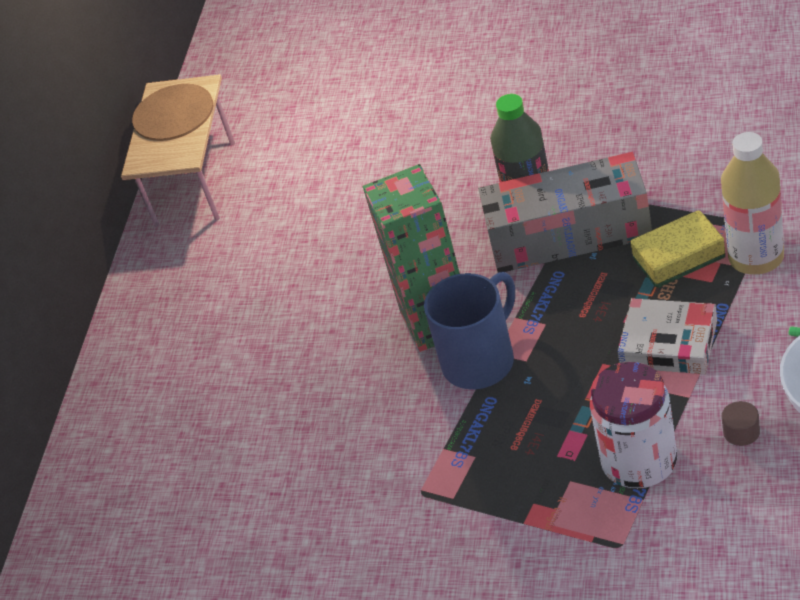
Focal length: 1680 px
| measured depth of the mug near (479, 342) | 1.74 m |
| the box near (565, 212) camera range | 1.85 m |
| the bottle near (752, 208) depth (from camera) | 1.75 m |
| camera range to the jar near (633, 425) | 1.59 m |
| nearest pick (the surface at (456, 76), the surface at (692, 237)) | the surface at (692, 237) |
